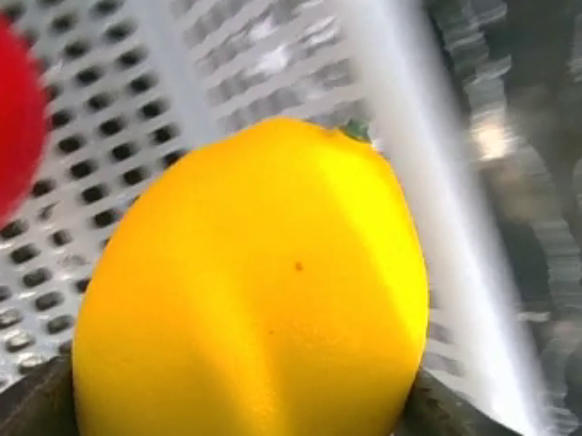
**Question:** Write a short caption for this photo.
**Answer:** Yellow produce by a white basket

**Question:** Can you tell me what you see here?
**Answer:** I see a large, shiny yellow fruit or vegetable up close in front of a white perforated basket, with part of something red at the left edge and dark gripper parts at the bottom.

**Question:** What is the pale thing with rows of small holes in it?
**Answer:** A perforated plastic basket

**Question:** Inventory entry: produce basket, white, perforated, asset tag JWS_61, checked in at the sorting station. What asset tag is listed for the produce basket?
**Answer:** The produce basket's asset tag is JWS_61.

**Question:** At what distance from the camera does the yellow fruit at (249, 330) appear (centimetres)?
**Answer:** about 11.7 centimeters

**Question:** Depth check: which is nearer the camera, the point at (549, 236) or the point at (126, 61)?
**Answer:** the point at (126, 61)

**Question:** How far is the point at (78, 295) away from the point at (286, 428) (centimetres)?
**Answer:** about 14.8 centimeters

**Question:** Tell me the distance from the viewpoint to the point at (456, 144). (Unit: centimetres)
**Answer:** about 28.0 centimeters

